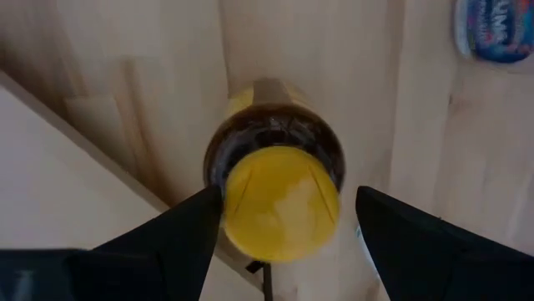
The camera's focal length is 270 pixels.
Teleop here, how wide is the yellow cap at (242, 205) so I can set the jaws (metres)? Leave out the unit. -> 0.042
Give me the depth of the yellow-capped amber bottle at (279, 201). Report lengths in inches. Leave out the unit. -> 3.8
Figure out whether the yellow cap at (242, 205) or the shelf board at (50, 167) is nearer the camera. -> yellow cap
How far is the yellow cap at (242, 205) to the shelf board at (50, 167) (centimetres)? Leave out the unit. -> 17.1
